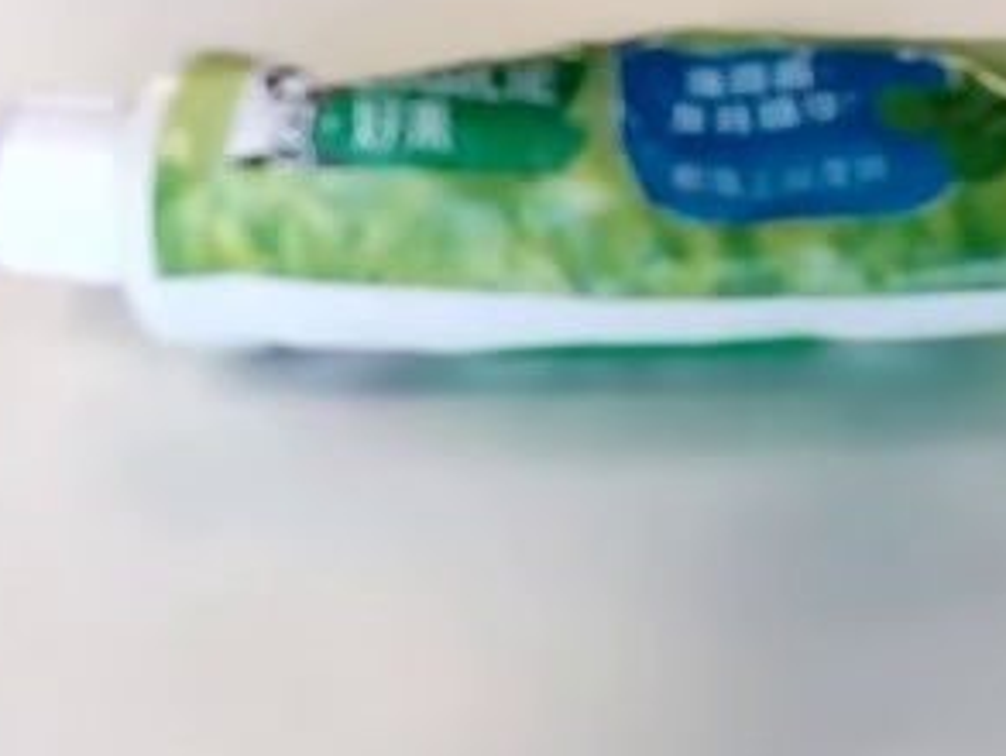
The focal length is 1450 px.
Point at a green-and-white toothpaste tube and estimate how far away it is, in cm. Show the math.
Pixel: (681, 187)
Opposite edges: (817, 339), (821, 44)
Apparent size = √((821 − 817)² + (339 − 44)²) = 295 px
True size ≈ 2.5 cm
Depth = focal length × true size / apparent size = 1450 × 2.5 / 295 = 12.3 cm
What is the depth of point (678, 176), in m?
0.112
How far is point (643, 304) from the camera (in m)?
0.112
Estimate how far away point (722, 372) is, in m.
0.125
